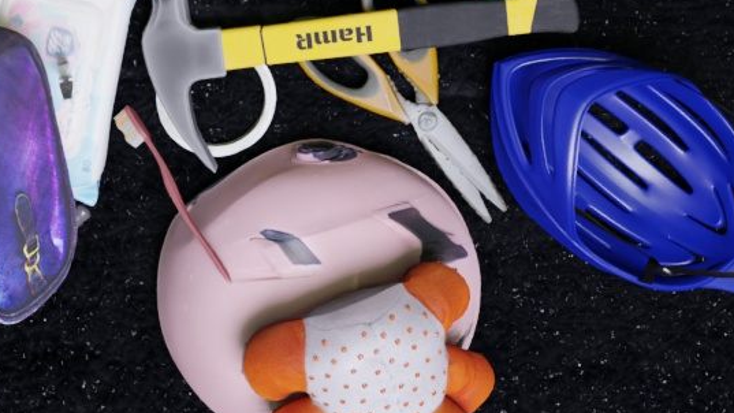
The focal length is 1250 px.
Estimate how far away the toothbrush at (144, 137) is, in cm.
92.2
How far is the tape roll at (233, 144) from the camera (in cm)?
97.7
